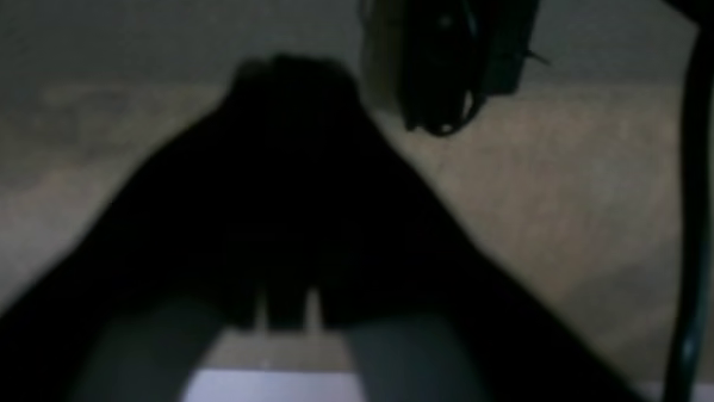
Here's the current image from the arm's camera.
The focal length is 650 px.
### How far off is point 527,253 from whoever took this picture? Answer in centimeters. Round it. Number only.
91

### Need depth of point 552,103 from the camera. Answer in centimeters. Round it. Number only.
75

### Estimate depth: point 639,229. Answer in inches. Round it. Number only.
35

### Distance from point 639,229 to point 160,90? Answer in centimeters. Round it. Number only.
63

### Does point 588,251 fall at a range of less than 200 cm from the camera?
Yes.

